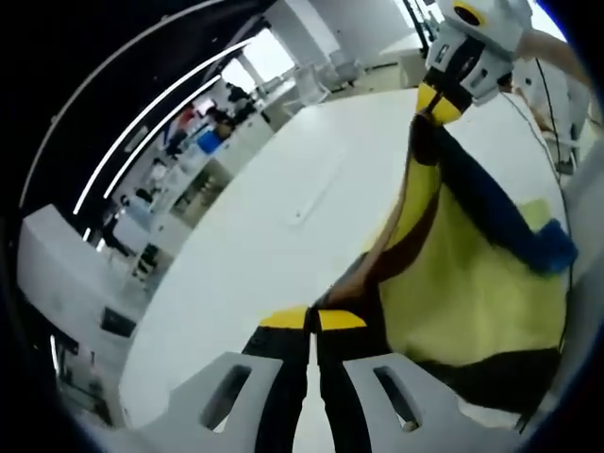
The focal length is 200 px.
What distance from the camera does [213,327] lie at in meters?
0.414

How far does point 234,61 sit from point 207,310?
312.22 inches

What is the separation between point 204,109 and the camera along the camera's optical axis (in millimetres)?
3890

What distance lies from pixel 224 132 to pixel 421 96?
7.783 ft

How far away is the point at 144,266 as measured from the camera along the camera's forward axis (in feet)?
9.722

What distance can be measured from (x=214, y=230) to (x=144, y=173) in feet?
24.150

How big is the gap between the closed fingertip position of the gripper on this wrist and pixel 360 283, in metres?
0.037

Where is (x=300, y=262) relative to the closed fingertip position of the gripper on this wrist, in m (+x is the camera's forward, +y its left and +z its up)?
(0.280, 0.016, -0.034)

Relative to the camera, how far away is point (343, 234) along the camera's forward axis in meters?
0.391

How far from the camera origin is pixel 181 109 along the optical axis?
17.837 feet

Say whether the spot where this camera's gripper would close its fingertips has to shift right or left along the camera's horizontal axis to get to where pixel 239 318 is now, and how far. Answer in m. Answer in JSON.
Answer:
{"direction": "left", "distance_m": 0.156}

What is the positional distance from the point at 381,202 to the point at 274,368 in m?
0.380

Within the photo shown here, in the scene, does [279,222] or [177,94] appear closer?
[279,222]

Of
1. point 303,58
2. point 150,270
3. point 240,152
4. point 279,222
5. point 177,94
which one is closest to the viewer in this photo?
point 279,222

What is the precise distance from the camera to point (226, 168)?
2.055m

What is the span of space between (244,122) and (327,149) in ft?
6.258

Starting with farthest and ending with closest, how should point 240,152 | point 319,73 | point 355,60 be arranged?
point 319,73
point 355,60
point 240,152

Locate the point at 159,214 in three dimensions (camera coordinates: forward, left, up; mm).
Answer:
(1828, 1733, 77)

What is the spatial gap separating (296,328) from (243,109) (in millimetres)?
2717

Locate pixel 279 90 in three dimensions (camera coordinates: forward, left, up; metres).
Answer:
(2.789, 0.498, 2.178)

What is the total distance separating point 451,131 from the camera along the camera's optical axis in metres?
0.387

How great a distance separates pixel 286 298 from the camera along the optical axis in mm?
368

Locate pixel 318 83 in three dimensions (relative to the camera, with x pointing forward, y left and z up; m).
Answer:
(2.058, -0.107, 1.706)

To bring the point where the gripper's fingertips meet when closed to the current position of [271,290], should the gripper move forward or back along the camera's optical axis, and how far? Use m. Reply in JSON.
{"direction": "forward", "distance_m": 0.275}

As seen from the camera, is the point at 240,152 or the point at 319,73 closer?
the point at 240,152

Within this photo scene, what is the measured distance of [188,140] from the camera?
468.2 cm

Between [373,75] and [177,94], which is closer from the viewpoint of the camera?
[373,75]
